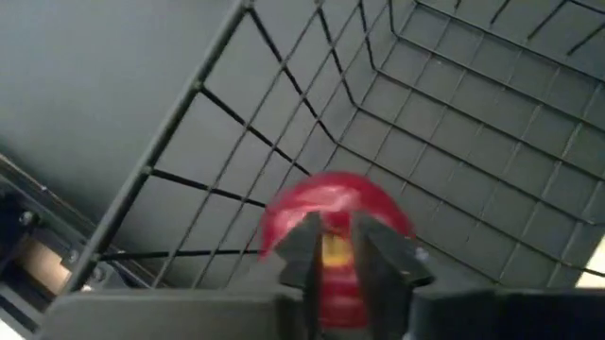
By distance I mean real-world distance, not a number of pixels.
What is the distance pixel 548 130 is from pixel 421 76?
0.090 meters

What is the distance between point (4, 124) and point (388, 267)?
30.5cm

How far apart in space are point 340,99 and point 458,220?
0.365 ft

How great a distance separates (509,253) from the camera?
192mm

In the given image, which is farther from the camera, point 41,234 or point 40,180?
point 40,180

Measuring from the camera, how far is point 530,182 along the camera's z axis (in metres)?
0.196

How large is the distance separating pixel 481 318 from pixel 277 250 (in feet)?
0.155

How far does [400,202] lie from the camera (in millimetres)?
201

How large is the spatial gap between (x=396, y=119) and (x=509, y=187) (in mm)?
84

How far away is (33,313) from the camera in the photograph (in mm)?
194

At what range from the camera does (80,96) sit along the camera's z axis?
9.06 inches

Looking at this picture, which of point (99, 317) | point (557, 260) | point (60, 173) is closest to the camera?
point (99, 317)

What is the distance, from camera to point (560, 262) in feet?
0.613

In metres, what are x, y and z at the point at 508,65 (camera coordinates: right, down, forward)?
(0.138, -0.073, 0.206)

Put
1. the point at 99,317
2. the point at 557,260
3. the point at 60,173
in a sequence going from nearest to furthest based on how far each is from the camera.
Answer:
1. the point at 99,317
2. the point at 557,260
3. the point at 60,173

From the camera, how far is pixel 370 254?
80mm

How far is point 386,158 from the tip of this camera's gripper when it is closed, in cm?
10.9

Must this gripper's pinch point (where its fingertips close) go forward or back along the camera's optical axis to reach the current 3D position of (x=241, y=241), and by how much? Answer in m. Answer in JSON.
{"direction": "forward", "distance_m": 0.097}

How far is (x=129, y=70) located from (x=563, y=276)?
32.6 cm

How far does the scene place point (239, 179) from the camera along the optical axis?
0.212 m

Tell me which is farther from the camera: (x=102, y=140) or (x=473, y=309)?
(x=102, y=140)

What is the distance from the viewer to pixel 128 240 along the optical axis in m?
0.213

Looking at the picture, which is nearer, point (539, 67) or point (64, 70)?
point (539, 67)

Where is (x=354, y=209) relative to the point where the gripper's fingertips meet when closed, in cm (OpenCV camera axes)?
(0.9, -0.5, 0.7)

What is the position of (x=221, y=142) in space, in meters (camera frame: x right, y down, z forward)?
(-0.059, -0.022, 0.216)

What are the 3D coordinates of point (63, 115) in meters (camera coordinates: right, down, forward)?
(-0.183, -0.043, 0.229)

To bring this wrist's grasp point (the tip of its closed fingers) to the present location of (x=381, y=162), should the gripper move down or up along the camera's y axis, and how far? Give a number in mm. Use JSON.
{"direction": "up", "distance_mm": 26}
